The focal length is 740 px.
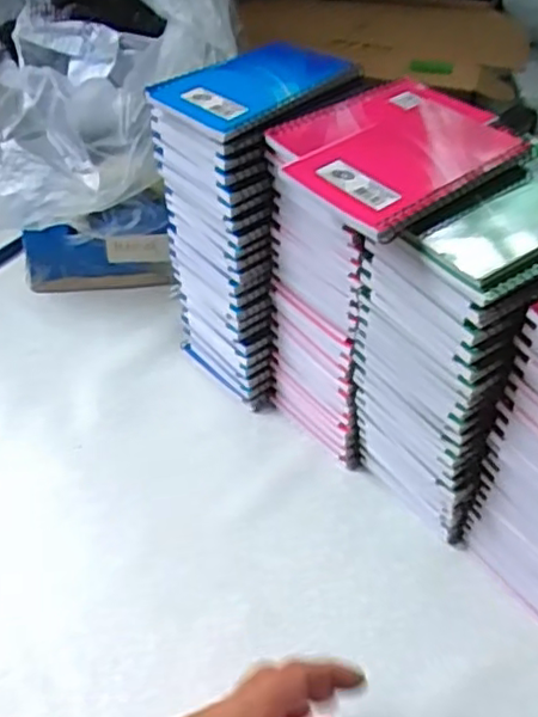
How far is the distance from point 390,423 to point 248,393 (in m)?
0.148

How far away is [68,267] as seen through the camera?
705mm

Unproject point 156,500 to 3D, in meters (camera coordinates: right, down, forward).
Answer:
(-0.085, 0.106, 0.554)

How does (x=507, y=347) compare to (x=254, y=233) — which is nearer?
(x=507, y=347)

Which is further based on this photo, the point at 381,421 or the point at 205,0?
the point at 205,0

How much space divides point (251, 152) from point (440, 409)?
204 millimetres

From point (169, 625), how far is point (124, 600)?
1.37 inches

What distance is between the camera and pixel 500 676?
479 millimetres

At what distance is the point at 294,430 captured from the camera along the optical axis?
23.89 inches

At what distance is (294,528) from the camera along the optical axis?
54.3 centimetres

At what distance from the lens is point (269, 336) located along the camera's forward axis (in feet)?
1.914

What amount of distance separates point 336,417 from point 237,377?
0.096 m

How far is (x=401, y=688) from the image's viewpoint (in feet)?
1.534

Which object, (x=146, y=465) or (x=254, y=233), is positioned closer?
(x=254, y=233)

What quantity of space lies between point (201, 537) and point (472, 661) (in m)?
0.194

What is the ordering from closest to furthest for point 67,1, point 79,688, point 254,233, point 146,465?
point 79,688 < point 254,233 < point 146,465 < point 67,1

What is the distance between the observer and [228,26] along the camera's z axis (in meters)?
0.672

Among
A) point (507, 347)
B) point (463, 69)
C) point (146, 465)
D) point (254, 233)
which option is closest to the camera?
point (507, 347)

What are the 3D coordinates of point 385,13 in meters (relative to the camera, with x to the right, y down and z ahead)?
(0.155, -0.457, 0.961)

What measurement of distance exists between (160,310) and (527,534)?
375 mm

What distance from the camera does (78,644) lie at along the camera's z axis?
479 mm

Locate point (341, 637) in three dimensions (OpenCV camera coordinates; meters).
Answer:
(0.046, 0.179, 0.488)

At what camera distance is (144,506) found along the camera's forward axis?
551mm
